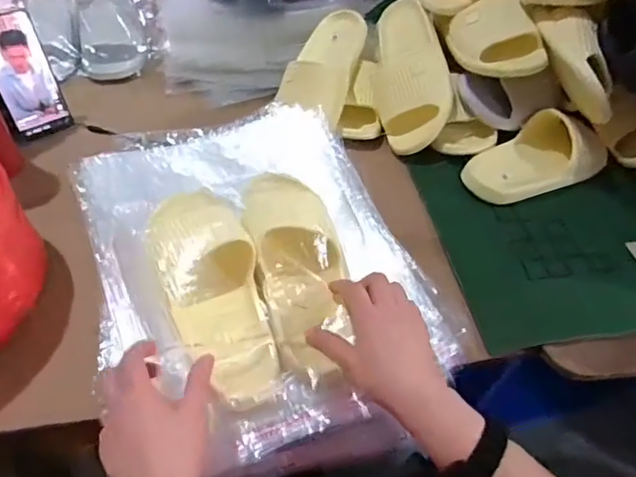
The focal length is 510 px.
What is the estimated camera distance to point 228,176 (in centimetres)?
62.9

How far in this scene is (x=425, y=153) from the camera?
2.438 feet

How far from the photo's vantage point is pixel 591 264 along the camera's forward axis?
2.178 ft

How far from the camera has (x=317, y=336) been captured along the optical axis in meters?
0.506

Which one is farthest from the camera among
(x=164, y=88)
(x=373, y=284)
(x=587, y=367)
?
(x=164, y=88)

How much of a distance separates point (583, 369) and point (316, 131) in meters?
0.424

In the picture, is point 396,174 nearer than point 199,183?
No

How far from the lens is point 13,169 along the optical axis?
2.116ft

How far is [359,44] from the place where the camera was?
780mm

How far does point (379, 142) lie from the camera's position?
769 millimetres

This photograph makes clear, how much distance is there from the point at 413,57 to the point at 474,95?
0.102 meters

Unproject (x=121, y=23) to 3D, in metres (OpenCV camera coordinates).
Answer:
(-0.320, -0.350, 0.817)

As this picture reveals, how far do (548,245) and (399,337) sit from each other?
1.014ft

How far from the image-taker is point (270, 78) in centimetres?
80.2

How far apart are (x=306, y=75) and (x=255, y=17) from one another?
0.163 metres

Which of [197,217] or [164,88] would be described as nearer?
[197,217]

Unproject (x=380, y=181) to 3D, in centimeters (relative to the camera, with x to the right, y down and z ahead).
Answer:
(9.2, -8.5, 75.4)

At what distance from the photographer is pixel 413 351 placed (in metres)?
0.459

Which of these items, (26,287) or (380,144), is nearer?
(26,287)

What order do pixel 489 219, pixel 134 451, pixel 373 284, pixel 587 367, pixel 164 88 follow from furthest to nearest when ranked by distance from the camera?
pixel 164 88 > pixel 489 219 > pixel 587 367 > pixel 373 284 > pixel 134 451

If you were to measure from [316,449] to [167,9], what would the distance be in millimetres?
694

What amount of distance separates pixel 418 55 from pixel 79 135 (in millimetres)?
503

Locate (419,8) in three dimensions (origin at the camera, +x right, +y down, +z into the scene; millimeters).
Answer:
(155, -354, 792)
